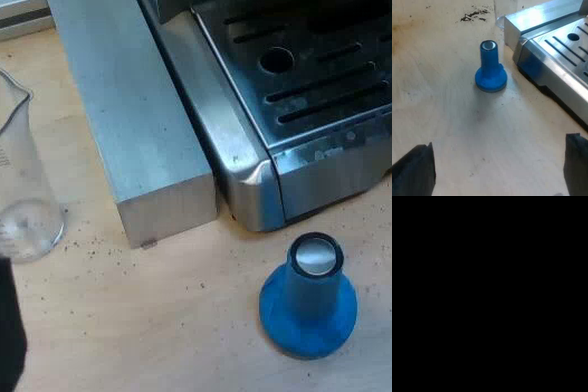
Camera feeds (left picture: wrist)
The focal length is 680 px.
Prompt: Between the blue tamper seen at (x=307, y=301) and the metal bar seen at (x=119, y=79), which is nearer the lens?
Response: It's the blue tamper.

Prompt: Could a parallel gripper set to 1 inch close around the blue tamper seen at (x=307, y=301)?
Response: No

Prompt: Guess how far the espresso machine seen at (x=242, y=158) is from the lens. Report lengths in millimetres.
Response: Roughly 344 millimetres from the viewpoint.

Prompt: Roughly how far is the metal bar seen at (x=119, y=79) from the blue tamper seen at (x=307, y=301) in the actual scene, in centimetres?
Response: That's roughly 16.0 centimetres.

